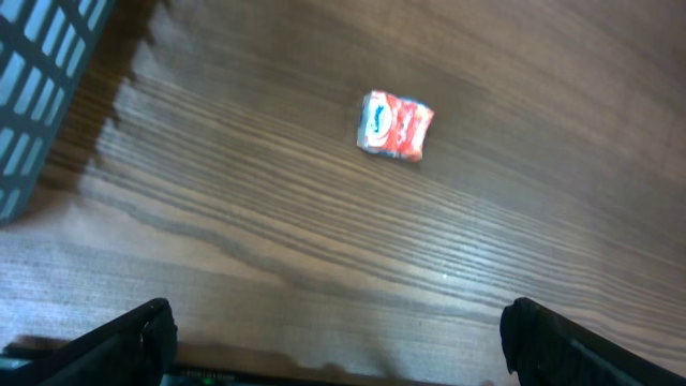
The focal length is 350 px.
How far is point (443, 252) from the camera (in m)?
0.39
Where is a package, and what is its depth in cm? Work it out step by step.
Pixel: (397, 117)
Opposite edges: (362, 118), (425, 135)
Span in the image = sqrt((425 - 362)^2 + (135 - 118)^2) = 65 px
Actual span: about 6.5 cm
Distance = focal length * actual span / span in the image = 350 * 6.5 / 65 = 35.0 cm
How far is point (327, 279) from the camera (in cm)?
34.4
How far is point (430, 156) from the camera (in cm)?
38.2
